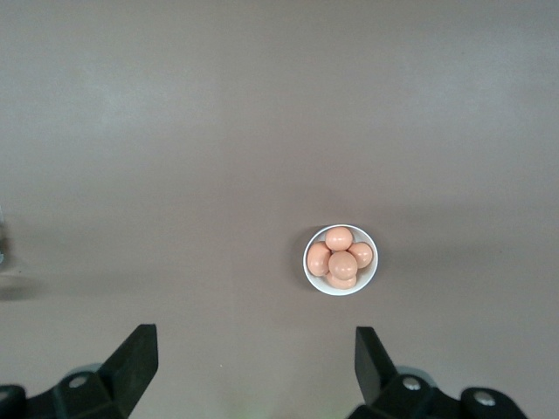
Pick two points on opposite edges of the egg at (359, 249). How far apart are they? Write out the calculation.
True span ≈ 3.9 cm
Edge pixels: (355, 242), (368, 264)
Span in pixels = √((368 - 355)² + (264 - 242)²) = 26 px
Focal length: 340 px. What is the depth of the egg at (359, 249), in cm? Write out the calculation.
Depth = focal length · true span / span in pixels = 340 · 3.9 / 26 = 51.0 cm
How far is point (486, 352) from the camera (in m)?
0.62
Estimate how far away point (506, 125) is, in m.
0.54
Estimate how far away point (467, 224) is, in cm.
57.1
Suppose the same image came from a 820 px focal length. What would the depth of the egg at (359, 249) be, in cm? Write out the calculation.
Depth = focal length · true span / span in pixels = 820 · 3.9 / 26 = 123.0 cm
